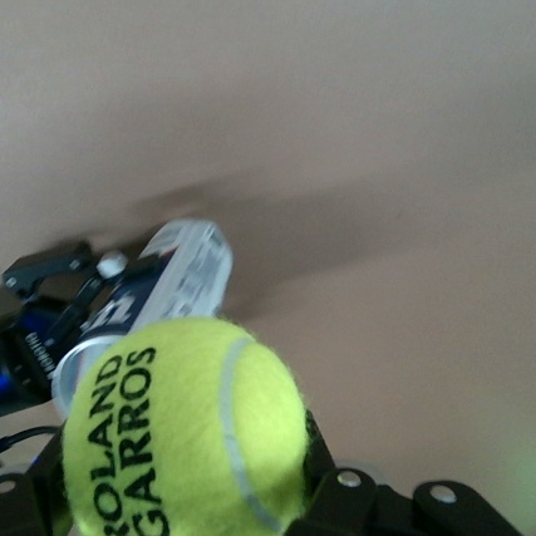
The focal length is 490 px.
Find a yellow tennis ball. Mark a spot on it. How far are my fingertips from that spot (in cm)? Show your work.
Where the fingertips would meet: at (190, 428), depth ~ 16.4 cm
Yellow tennis ball: at (187, 438), depth ~ 10.8 cm
Forward = object depth - fingertip depth = 10.8 - 16.4 = -5.6 cm
Right of the fingertips ~ 0.3 cm
Down from the fingertips ~ -1.8 cm
Distance = sqrt(forward**2 + right**2 + down**2) = sqrt((-5.6)**2 + 0.3**2 + (-1.8)**2) = 5.9 cm
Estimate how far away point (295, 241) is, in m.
0.44
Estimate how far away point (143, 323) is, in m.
0.28
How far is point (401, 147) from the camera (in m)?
0.39
